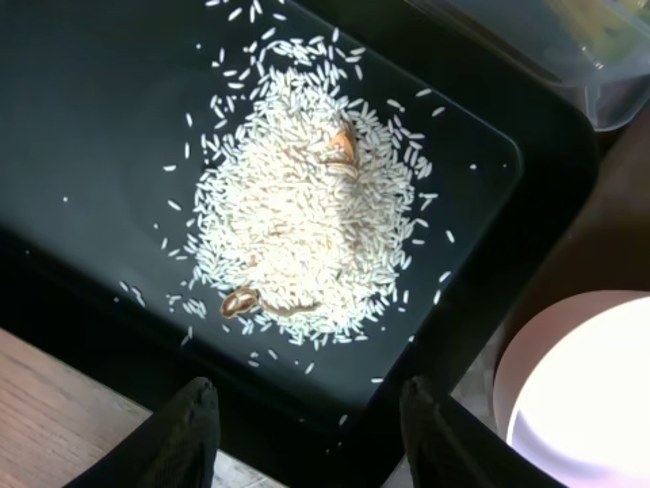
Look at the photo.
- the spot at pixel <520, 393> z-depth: 18 centimeters
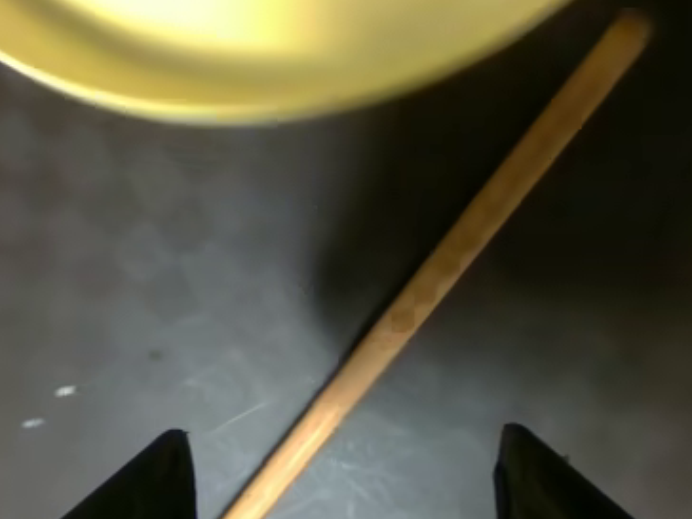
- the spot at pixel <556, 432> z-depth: 13 centimeters
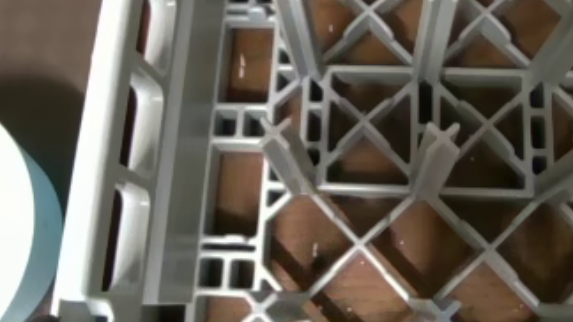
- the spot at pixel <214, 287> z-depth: 25 centimeters
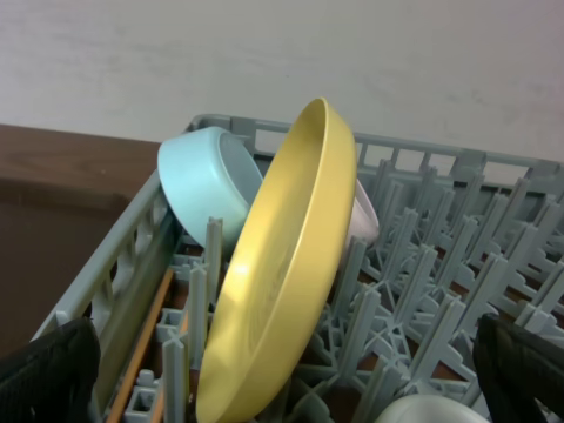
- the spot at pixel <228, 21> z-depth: 51 centimeters
